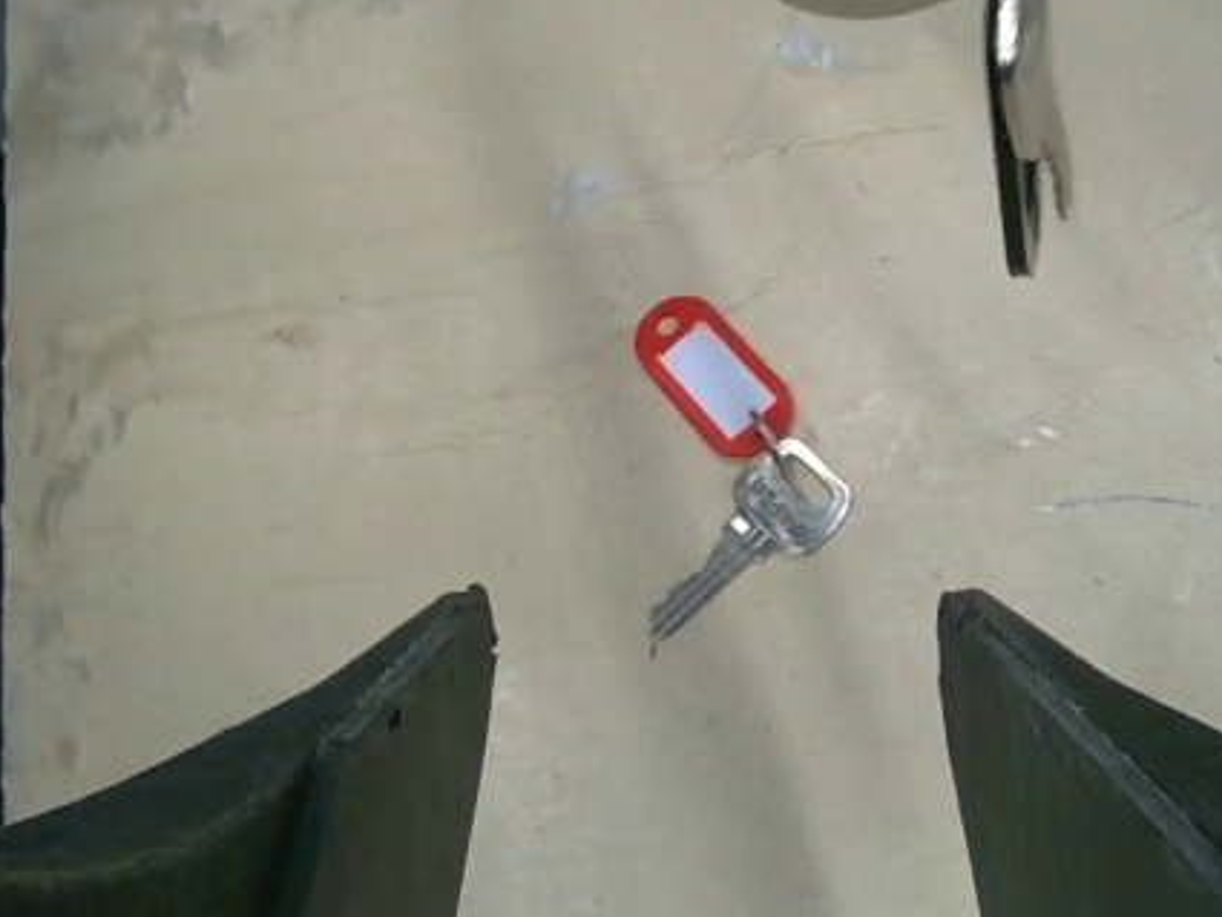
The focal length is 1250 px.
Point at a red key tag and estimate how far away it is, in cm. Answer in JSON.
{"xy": [703, 363], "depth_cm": 29.5}
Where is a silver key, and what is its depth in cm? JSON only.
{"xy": [780, 521], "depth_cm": 27.5}
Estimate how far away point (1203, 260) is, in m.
0.276
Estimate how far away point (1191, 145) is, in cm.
28.8
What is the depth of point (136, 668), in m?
0.306
